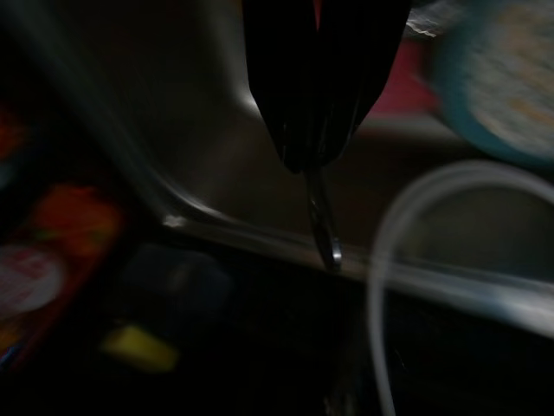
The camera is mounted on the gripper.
Q: Is the separation between the surface at (333, 242) and the camera under 20 cm?
A: Yes.
Q: Distance of the surface at (451, 133) from the lens, in cm?
A: 33.6 cm.
Q: depth of the surface at (518, 60)
Report lengths in cm.
A: 22.9 cm.
Q: how far away is the surface at (353, 130) from the camera in this shot
Report lengths in cm.
A: 8.5 cm.
Q: When you look at this picture and think about how far things are from the camera, which would you say is nearer, the surface at (286, 150) or the surface at (529, 75)?
A: The surface at (286, 150).
Q: the depth at the surface at (330, 123), in cm?
A: 8.2 cm.
